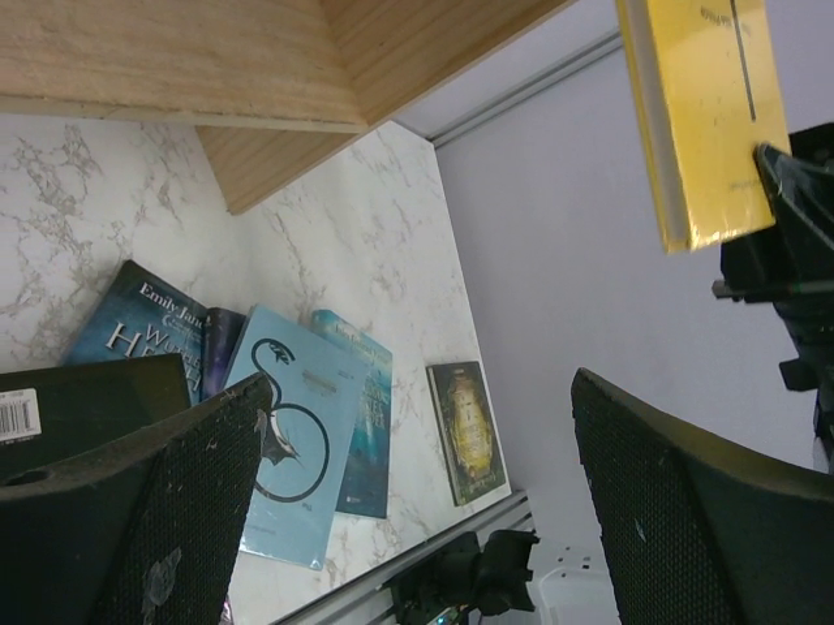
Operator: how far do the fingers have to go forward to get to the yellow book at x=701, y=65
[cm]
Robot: 14.2 cm
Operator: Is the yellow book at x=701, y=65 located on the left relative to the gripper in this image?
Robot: no
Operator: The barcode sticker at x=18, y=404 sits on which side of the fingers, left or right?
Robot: left
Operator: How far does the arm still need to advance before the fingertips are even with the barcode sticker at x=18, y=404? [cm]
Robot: 9.0 cm
